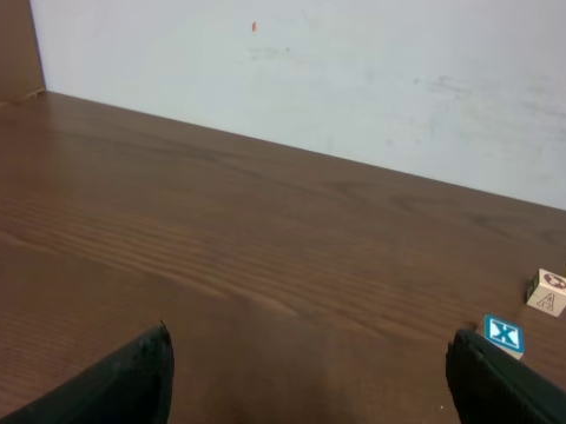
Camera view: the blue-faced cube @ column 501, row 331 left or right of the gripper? right
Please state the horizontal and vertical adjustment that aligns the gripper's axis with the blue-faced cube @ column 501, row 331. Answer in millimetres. right: 152mm / down: 147mm
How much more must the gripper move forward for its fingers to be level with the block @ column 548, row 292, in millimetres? 227mm
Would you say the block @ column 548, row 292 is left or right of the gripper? right
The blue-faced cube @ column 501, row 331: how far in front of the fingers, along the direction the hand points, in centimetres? 16.0cm
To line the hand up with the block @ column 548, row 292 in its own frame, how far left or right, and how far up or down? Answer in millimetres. right: 231mm / down: 160mm
